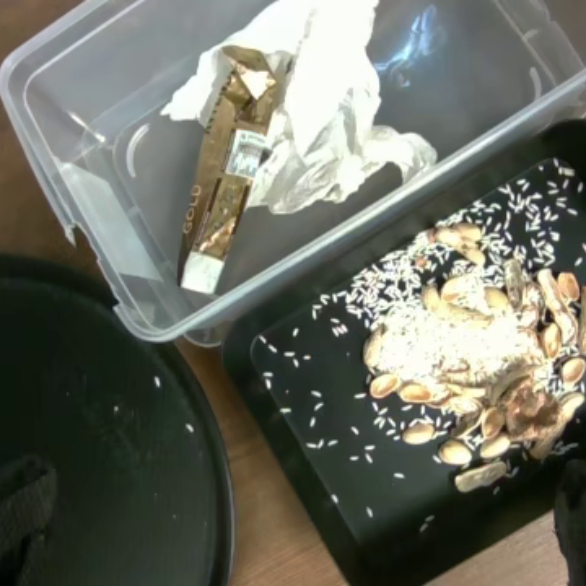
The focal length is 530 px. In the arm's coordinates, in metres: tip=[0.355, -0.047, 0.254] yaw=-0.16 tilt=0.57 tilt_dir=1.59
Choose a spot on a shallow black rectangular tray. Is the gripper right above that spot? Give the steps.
Shallow black rectangular tray: at (402, 528)
Spot straight below the gripper: (349, 395)
Gap right in the picture ≈ 0.034 m
Gap up in the picture ≈ -0.083 m
Picture right, in the arm's axes = (cos(yaw), sin(yaw)) = (cos(-0.16), sin(-0.16)) = (0.987, -0.159)
Picture up, in the arm's axes = (-sin(yaw), cos(yaw)) = (0.159, 0.987)
Move = gap right · picture right + gap up · picture up = 0.034 · (0.987, -0.159) + (-0.083) · (0.159, 0.987) = (0.020, -0.087) m
Target = tip + move = (0.355, -0.047) + (0.020, -0.087) = (0.375, -0.134) m
Distance to move = √(0.020² + (-0.087)²) = 0.089 m
Lined up (within 0.02 m)? 0.089 ≥ 0.02, so no
